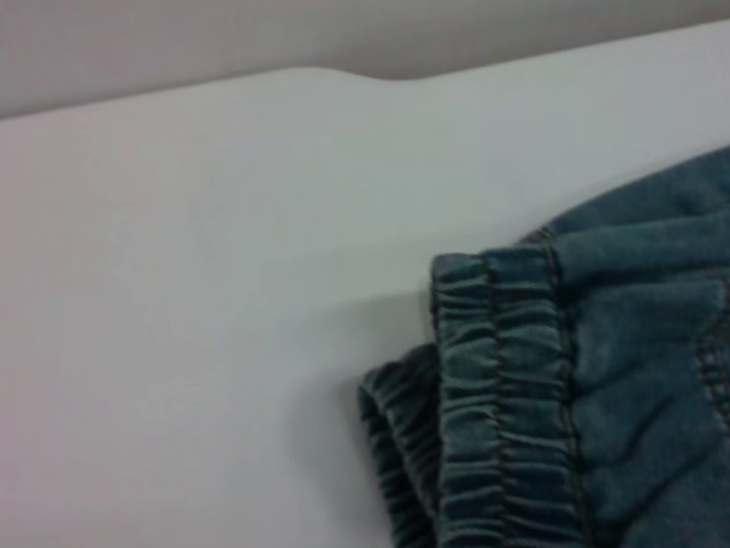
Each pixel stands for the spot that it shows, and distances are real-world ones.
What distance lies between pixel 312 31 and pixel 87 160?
121mm

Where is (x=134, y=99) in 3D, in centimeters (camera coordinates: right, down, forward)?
(-11.0, -8.3, 35.2)

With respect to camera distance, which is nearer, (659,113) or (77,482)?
(77,482)

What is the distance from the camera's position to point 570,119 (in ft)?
1.077

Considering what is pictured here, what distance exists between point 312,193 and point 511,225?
84 millimetres

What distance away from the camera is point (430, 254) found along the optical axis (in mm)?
289

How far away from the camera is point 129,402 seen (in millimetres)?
262

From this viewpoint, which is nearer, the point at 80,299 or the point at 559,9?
the point at 80,299

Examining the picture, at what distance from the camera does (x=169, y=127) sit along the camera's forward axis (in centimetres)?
34.1

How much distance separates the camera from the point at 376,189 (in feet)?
1.019

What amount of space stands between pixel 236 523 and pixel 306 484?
2.5 cm

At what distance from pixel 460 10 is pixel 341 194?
12.4 centimetres

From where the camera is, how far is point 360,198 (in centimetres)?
30.8

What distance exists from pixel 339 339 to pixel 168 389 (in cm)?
6.4

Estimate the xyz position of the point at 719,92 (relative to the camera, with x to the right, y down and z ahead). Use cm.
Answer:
(15.8, -8.1, 33.3)

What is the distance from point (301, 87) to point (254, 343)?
0.460 feet

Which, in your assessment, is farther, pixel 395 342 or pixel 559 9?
pixel 559 9

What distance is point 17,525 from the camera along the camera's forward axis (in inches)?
9.45

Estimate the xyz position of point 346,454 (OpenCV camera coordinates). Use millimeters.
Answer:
(-6, 61, 246)

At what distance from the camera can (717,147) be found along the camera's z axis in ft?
1.022

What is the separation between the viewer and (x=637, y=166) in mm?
310
